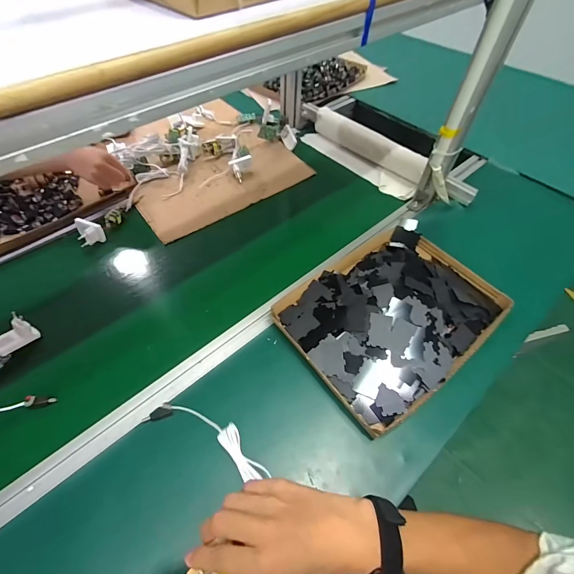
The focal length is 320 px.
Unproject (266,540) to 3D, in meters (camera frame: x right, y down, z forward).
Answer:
(-0.017, 0.212, 0.267)

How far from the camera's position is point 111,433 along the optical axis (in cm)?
43.8

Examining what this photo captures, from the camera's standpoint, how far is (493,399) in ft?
4.185

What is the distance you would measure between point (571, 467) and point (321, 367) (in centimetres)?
129.1

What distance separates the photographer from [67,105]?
207 mm

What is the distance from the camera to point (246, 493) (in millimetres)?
305

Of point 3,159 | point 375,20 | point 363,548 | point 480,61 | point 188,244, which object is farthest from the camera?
point 188,244

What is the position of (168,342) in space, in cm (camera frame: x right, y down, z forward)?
(-23.4, 10.9, 62.8)

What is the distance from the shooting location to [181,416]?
0.450 m

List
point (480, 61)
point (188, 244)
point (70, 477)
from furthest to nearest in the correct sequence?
point (188, 244), point (480, 61), point (70, 477)

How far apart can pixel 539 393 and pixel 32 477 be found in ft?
5.207

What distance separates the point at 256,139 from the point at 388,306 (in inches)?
23.67

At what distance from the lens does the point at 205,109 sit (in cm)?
94.2

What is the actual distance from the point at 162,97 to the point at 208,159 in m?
0.607

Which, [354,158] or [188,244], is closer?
[188,244]

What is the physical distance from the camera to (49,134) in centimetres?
21.1

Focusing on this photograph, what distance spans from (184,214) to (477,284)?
0.607 meters

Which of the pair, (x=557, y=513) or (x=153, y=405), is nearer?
(x=153, y=405)

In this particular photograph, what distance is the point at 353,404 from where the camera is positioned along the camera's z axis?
17.96 inches

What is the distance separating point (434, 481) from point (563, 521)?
447mm

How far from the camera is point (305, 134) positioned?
94.8cm

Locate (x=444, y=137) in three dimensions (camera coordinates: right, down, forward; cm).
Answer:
(29.2, -27.8, 59.4)

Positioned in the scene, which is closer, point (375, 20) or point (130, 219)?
point (375, 20)
